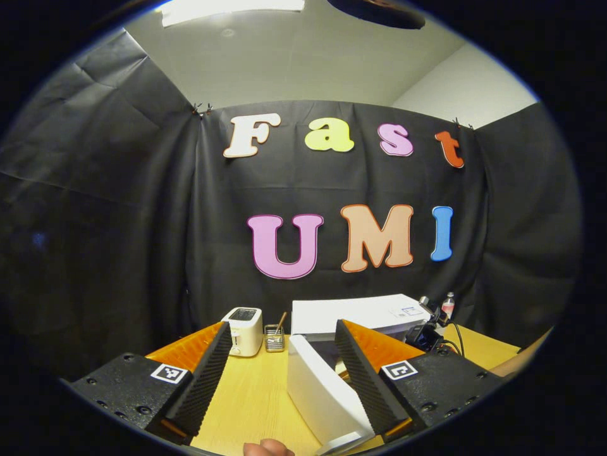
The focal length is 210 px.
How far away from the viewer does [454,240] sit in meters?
0.802

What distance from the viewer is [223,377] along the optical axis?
40.7 cm

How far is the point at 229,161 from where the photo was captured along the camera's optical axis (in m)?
0.823

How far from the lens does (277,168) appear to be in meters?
0.823

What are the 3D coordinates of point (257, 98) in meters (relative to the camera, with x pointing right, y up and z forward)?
(-0.422, 1.512, 1.633)

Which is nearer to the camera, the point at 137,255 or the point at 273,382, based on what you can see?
the point at 273,382

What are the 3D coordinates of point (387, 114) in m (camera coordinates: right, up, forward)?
(0.482, 0.704, 0.876)

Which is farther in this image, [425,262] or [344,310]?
[425,262]

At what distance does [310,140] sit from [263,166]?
249 millimetres

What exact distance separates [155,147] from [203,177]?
0.293m

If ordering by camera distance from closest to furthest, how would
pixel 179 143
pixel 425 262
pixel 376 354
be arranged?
pixel 376 354
pixel 179 143
pixel 425 262

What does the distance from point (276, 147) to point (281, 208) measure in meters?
0.323

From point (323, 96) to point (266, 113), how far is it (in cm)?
125.0

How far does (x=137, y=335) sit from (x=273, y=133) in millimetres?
1078

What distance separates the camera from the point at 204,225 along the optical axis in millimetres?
792

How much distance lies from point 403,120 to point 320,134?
1.722 feet

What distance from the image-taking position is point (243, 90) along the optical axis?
1566 mm

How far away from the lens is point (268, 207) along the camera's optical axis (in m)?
0.808

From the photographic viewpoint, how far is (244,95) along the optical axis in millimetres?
1609

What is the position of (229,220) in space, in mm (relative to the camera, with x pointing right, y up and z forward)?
(-309, 39, 801)

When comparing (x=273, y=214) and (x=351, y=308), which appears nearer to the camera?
(x=351, y=308)

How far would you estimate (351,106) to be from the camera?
0.870 m

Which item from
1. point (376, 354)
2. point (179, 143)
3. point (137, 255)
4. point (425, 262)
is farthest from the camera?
point (425, 262)
